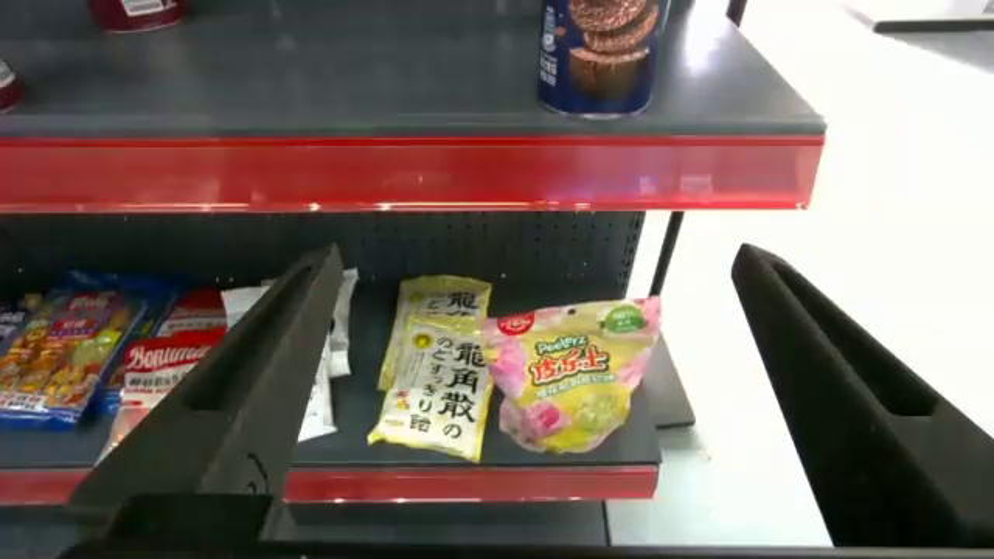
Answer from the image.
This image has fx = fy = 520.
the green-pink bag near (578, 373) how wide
15.6 cm or so.
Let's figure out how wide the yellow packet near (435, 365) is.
I'd estimate 11.9 cm.
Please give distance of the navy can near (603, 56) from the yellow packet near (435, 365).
It's about 47.5 cm.
